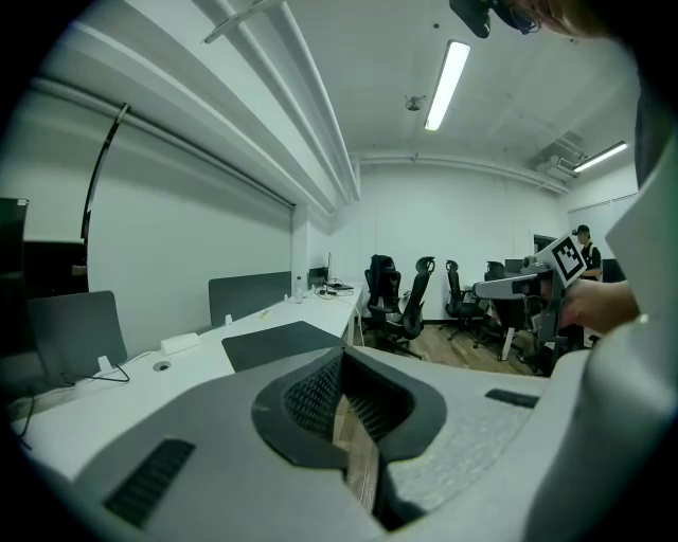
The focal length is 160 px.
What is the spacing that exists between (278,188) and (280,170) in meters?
0.213

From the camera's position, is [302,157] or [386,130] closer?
[302,157]

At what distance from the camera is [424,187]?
244.4 cm

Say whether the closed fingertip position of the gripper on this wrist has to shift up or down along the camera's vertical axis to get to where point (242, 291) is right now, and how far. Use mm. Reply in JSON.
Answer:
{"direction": "down", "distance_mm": 73}

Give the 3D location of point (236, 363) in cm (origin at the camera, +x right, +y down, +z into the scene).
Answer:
(-35.0, 31.9, 44.3)

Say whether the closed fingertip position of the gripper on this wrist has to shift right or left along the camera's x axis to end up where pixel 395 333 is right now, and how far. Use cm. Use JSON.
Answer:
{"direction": "right", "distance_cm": 55.6}

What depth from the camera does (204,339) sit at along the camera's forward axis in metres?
0.544

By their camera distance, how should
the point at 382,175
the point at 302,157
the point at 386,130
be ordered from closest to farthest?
the point at 302,157 < the point at 386,130 < the point at 382,175

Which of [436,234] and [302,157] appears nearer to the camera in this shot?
[302,157]

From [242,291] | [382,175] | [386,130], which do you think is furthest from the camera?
[382,175]

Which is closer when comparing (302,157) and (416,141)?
(302,157)

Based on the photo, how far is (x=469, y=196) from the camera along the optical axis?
2261 mm

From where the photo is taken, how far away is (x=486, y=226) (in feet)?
7.259

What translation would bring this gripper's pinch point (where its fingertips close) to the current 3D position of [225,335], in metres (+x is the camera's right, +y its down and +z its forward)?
(-0.543, 0.251, 0.513)

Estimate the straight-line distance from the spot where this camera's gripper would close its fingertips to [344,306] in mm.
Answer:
1170

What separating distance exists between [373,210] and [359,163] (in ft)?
2.660

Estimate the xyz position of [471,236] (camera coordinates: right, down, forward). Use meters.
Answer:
(2.256, -0.569, 2.285)

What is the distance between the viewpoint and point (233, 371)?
404 millimetres

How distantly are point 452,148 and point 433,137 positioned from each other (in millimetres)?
406

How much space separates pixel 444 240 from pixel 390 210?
1.055 m

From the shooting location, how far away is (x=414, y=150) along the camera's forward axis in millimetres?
2096

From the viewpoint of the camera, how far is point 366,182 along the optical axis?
268.7 centimetres

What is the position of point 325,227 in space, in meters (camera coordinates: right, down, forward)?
(-0.241, -0.697, 2.568)

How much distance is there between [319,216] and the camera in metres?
2.291

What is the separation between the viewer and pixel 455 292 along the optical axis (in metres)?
1.972

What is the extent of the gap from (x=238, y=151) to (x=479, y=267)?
11.335ft

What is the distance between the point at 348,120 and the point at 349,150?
612 mm
